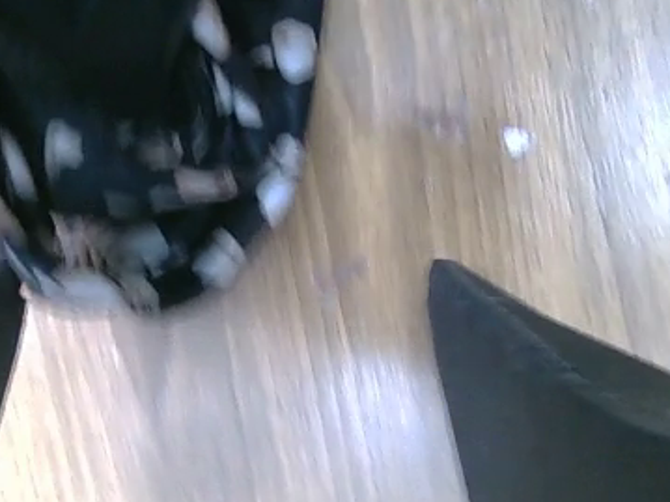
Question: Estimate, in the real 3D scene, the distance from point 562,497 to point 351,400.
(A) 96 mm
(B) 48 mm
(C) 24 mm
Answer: A

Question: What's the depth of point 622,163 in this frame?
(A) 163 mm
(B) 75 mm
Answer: A

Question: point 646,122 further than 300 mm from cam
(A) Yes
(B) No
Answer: B

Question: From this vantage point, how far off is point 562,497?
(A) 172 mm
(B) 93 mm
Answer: B

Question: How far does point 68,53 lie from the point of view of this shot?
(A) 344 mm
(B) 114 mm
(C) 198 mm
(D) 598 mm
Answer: B

